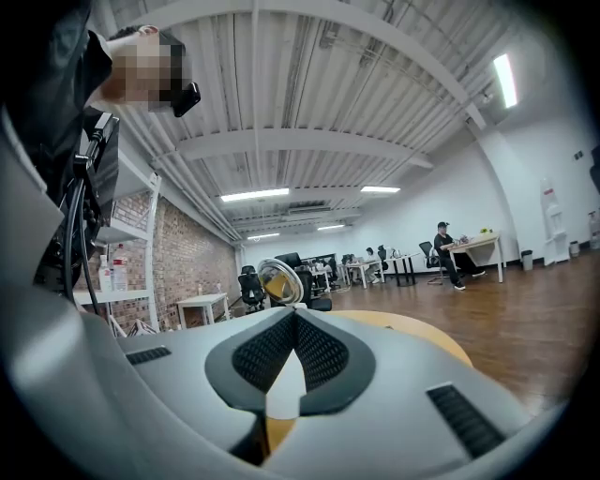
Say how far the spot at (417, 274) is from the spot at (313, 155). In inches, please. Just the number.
165.9
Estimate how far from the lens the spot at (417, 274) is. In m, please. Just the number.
3.353
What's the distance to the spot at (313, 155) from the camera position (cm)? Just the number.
238.5
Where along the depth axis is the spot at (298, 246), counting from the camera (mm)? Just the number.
5010
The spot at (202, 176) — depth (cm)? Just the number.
225.6
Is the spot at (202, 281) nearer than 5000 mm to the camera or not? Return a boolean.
true
